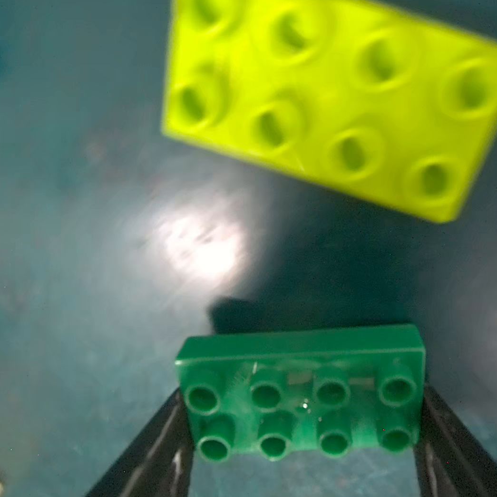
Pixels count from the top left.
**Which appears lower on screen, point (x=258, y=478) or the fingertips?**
Point (x=258, y=478)

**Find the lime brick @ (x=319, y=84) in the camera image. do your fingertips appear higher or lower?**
Lower

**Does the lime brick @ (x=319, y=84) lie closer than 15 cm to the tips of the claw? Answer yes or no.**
Yes

